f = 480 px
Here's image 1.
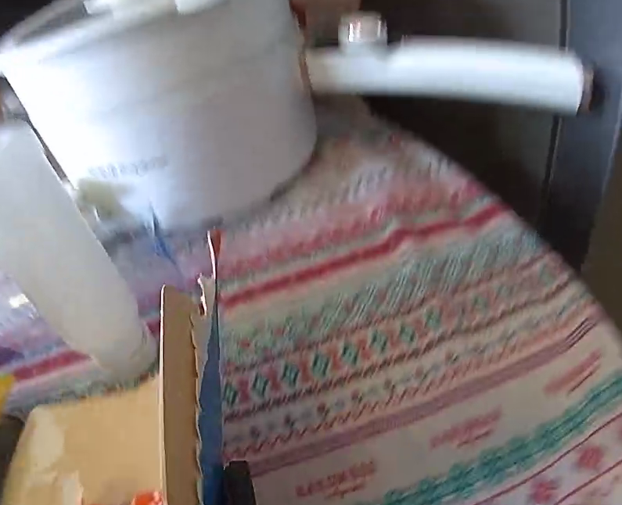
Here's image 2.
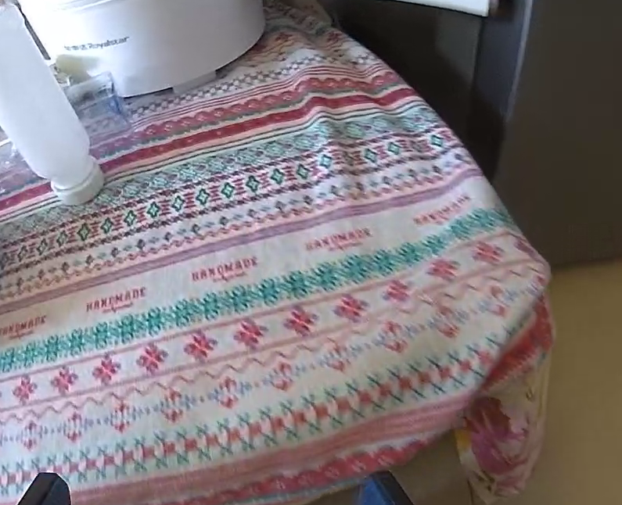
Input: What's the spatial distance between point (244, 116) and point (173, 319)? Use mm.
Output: 183 mm
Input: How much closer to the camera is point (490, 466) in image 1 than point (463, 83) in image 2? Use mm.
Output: 259 mm
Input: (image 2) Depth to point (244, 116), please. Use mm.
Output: 367 mm
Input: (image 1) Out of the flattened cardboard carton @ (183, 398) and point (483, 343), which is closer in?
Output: the flattened cardboard carton @ (183, 398)
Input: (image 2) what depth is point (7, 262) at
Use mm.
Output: 300 mm
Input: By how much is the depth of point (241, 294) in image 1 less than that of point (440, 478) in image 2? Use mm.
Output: 172 mm
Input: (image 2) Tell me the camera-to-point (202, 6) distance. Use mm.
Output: 348 mm
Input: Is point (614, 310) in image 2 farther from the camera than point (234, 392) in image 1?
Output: yes
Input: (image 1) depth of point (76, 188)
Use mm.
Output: 321 mm
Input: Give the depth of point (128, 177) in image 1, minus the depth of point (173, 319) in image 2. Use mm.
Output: 42 mm
